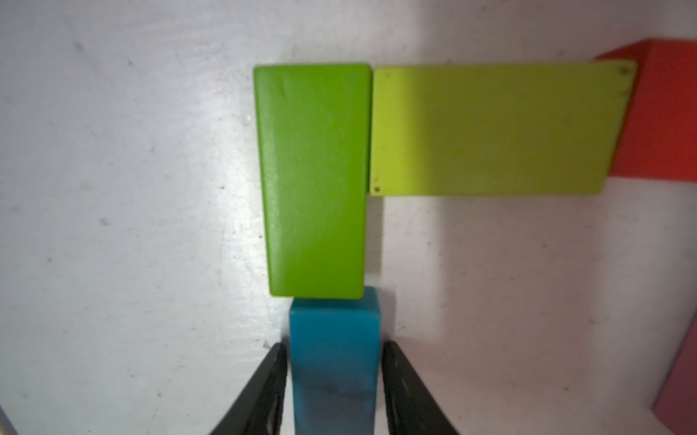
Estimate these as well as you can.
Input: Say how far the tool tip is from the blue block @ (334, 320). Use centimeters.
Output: 2.7
